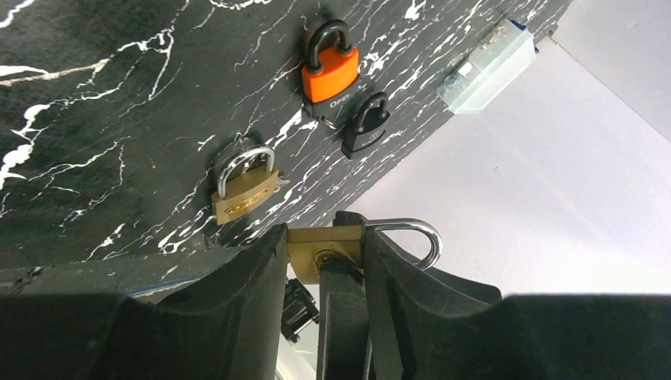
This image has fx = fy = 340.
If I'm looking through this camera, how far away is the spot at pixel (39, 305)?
Approximately 1.3 in
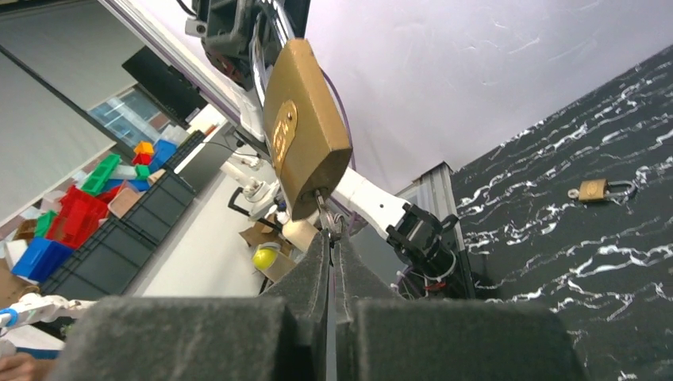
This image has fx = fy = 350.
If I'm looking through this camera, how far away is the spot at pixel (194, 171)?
Approximately 39.9 in
